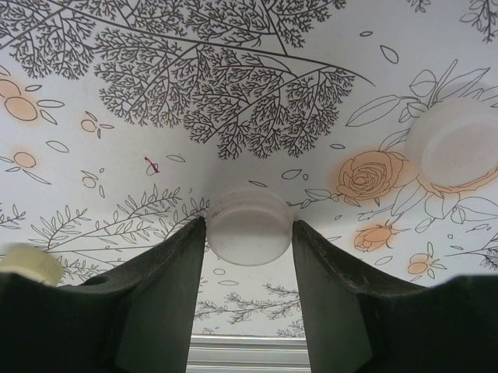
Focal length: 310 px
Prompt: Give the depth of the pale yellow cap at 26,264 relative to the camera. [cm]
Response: 15.7

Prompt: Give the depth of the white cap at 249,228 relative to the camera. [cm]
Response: 13.6

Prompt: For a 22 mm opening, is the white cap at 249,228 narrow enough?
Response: nope

